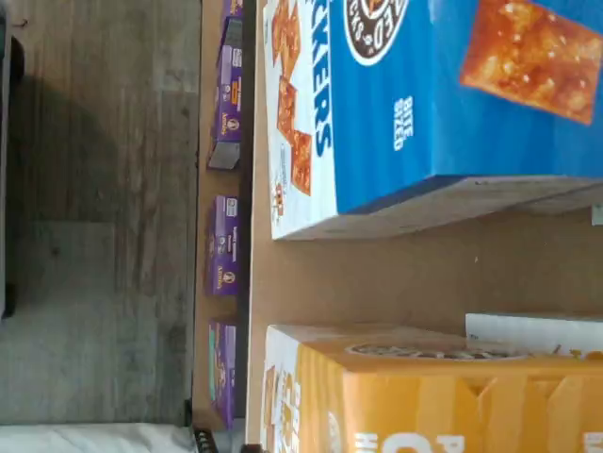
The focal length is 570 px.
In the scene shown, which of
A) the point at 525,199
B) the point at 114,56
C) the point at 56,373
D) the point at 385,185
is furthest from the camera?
the point at 114,56

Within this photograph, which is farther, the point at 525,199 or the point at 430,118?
the point at 525,199

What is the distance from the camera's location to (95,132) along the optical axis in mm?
1023

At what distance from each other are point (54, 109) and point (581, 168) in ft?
3.39

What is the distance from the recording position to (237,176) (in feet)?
3.29

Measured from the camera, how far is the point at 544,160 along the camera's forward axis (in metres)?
0.13

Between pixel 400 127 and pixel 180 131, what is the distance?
0.96 metres

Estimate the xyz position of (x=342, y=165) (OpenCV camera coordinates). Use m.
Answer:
(0.012, -0.025, 0.200)

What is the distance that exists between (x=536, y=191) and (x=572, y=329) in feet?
0.42

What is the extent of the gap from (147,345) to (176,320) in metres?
0.07

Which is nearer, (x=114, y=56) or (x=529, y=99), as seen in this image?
(x=529, y=99)

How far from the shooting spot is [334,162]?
0.21 meters

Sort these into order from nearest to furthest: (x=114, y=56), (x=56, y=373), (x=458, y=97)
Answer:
(x=458, y=97) < (x=56, y=373) < (x=114, y=56)

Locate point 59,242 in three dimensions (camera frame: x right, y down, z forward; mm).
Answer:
(-432, 9, 990)

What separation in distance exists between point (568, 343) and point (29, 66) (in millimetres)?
1021

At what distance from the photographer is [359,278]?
0.35 meters

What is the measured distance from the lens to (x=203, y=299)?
0.97m

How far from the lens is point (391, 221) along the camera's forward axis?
24.0cm

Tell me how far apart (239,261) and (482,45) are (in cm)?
27.5

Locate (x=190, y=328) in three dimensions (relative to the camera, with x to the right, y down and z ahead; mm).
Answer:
(-216, 167, 1034)

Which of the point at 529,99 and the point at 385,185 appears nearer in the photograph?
the point at 529,99

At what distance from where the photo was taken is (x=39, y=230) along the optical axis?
38.68 inches

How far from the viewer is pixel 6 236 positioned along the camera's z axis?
96.9 centimetres
